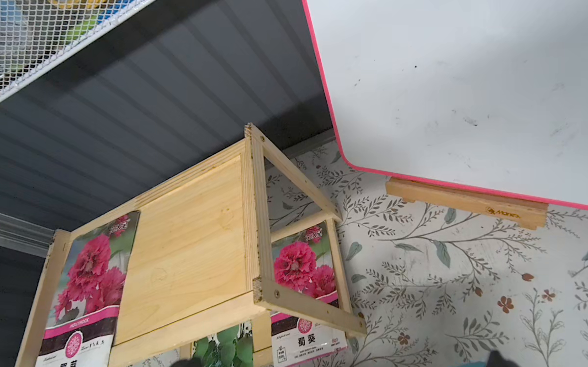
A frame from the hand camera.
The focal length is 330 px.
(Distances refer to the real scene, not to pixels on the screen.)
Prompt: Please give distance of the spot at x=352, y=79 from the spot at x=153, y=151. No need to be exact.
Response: Approx. 46 cm

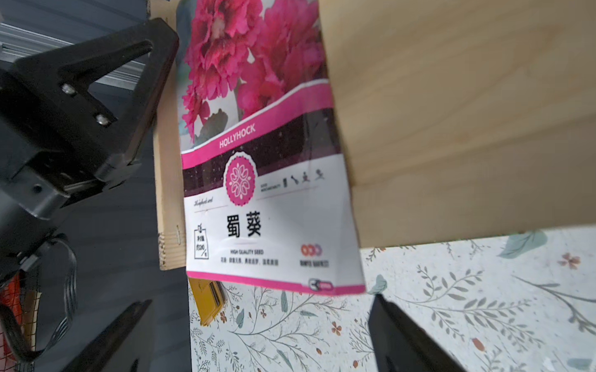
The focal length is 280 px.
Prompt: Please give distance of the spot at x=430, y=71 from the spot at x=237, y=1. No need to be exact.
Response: Approx. 10 cm

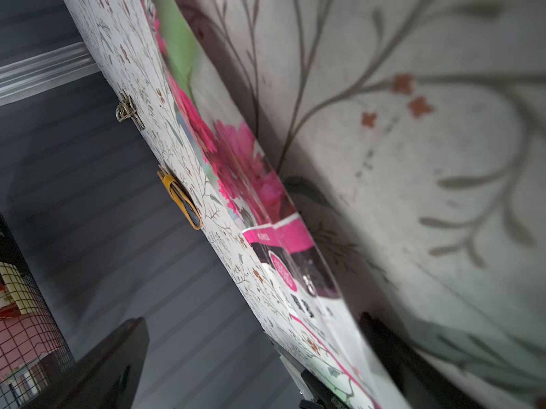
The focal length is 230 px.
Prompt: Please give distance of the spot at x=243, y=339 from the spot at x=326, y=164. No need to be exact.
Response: Approx. 52 cm

